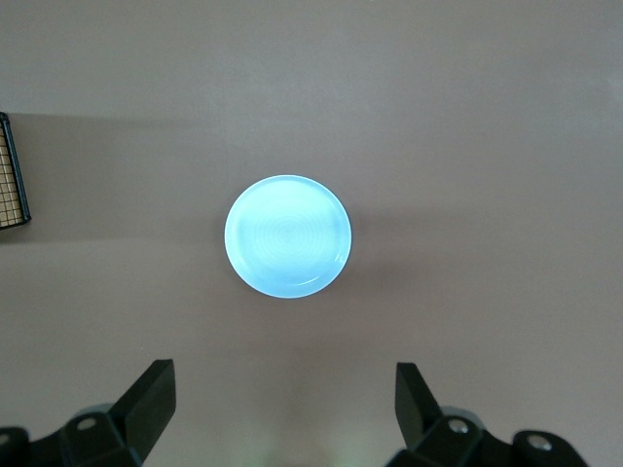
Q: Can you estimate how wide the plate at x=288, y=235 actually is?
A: 18.7 centimetres
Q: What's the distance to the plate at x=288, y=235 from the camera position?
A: 56.7 centimetres
